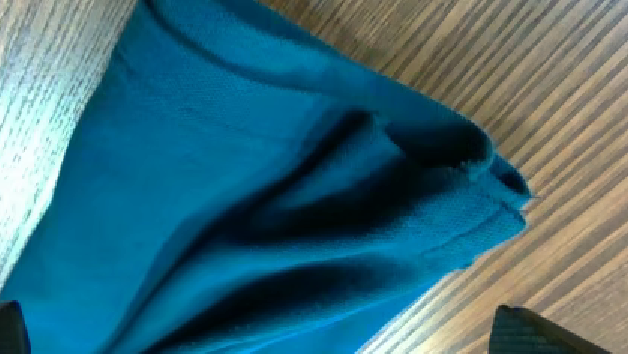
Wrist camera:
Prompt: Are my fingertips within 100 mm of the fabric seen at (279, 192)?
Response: yes

